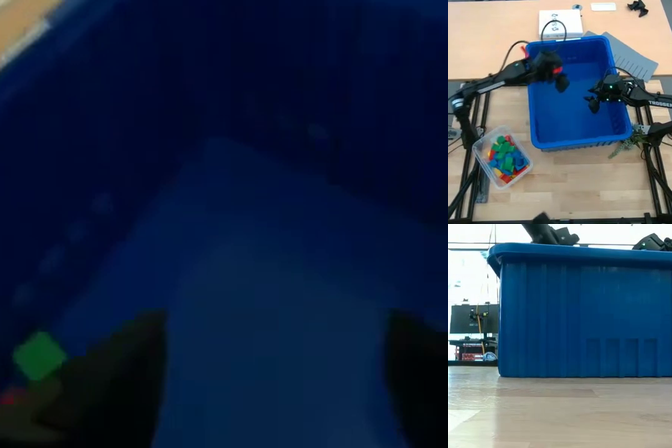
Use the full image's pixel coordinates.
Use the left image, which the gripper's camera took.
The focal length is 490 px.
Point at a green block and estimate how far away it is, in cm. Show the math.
Pixel: (38, 356)
Edge pixels: (19, 371), (56, 342)
Span in pixels = sqrt((56 - 19)^2 + (371 - 342)^2) = 47 px
Physical span ≈ 3.4 cm
Depth = focal length * physical span / span in pixels = 490 * 3.4 / 47 = 35.4 cm
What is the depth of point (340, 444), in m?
0.348
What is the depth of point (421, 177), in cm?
39.3
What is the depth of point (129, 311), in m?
0.412
